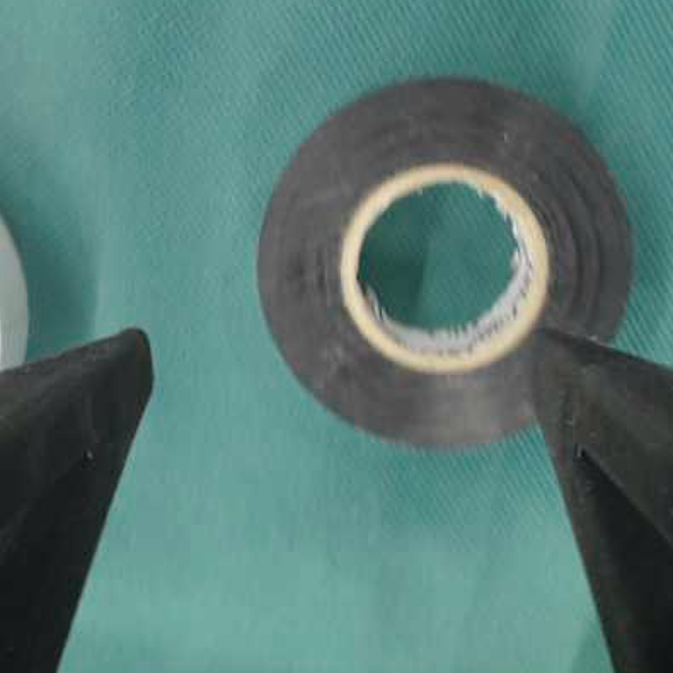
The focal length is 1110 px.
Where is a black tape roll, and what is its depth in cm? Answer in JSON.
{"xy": [469, 123], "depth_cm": 18.4}
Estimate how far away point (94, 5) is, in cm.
19.6
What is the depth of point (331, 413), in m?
0.197
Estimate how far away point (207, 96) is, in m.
0.199
